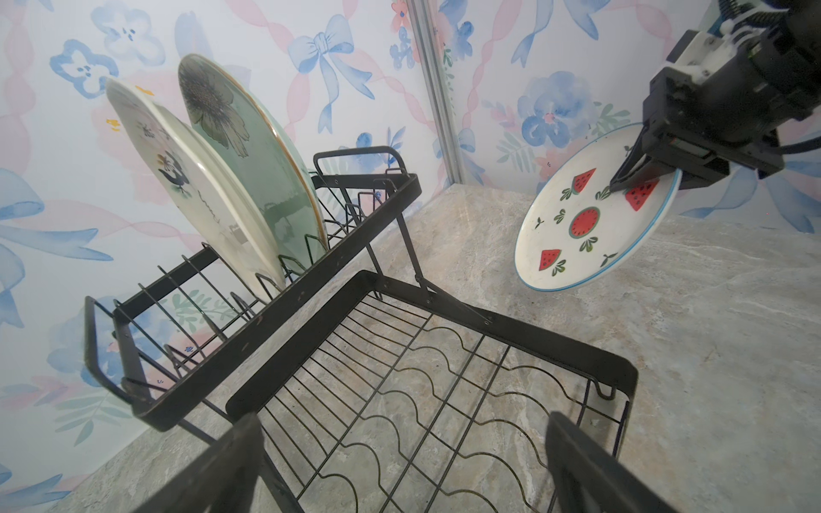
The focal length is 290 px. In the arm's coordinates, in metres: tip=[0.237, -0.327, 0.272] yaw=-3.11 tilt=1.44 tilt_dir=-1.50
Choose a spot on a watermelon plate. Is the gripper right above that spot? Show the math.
Watermelon plate: at (586, 217)
Where the gripper would land: below the picture
Error right in the picture ≈ 0.192 m
Error up in the picture ≈ 0.260 m
Picture right, in the arm's axes = (cos(yaw), sin(yaw)) = (cos(-3.11), sin(-3.11)) = (-1.000, -0.032)
Picture up, in the arm's axes = (-sin(yaw), cos(yaw)) = (0.032, -1.000)
Move = error right × picture right + error up × picture up = 0.192 × (-1.000, -0.032) + 0.260 × (0.032, -1.000) = (-0.184, -0.266) m
Target = tip + move = (0.237, -0.327) + (-0.184, -0.266) = (0.053, -0.593) m
Distance to move = √((-0.184)² + (-0.266)²) = 0.323 m
Lined up (within 0.02 m)? 0.323 ≥ 0.02, so no
